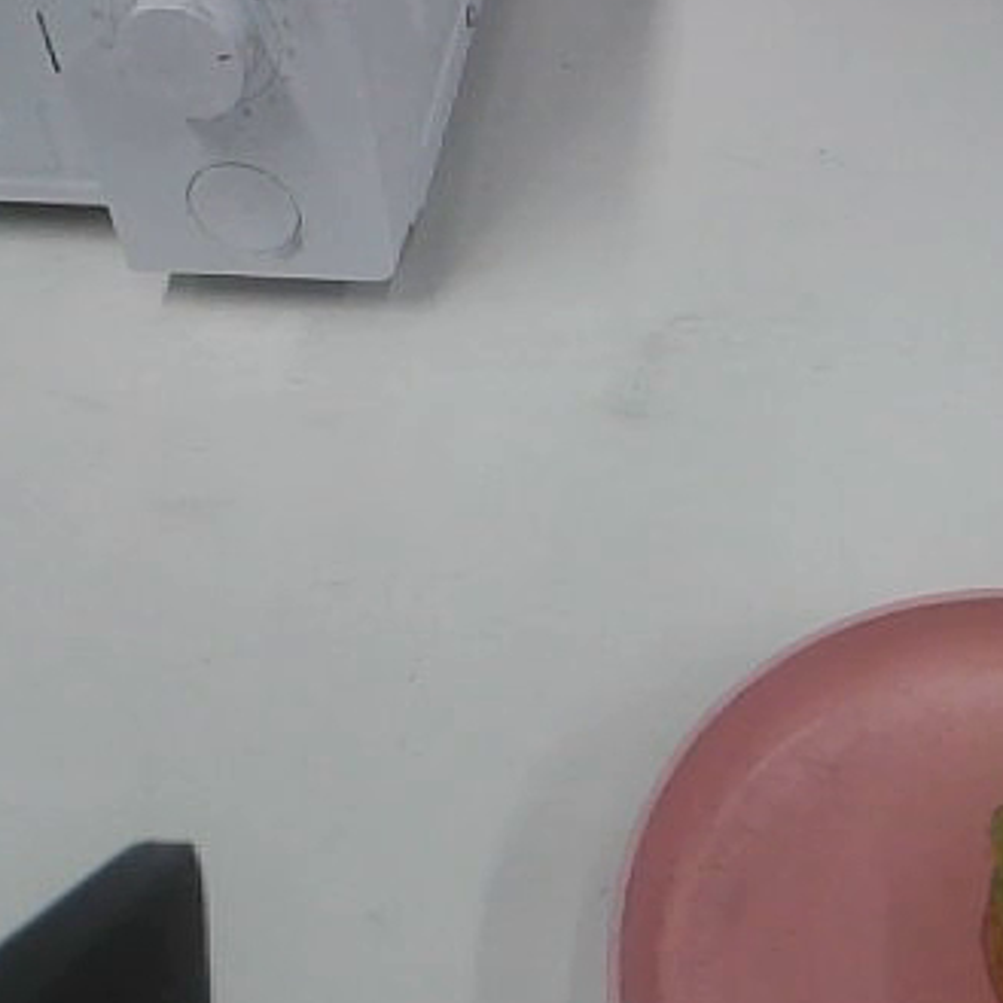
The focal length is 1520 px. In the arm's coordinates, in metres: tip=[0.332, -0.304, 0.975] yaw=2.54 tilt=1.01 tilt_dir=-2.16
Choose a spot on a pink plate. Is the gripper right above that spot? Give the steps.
Pink plate: at (821, 943)
Where the gripper would land: below the picture
Gap right in the picture ≈ 0.045 m
Gap up in the picture ≈ 0.097 m
Picture right, in the arm's axes = (cos(yaw), sin(yaw)) = (cos(2.54), sin(2.54)) = (-0.824, 0.566)
Picture up, in the arm's axes = (-sin(yaw), cos(yaw)) = (-0.566, -0.824)
Move = gap right · picture right + gap up · picture up = 0.045 · (-0.824, 0.566) + 0.097 · (-0.566, -0.824) = (-0.092, -0.054) m
New position = tip + move = (0.332, -0.304) + (-0.092, -0.054) = (0.240, -0.358) m
Length of the move = √((-0.092)² + (-0.054)²) = 0.107 m
Lined up (within 0.02 m)? 0.107 ≥ 0.02, so no
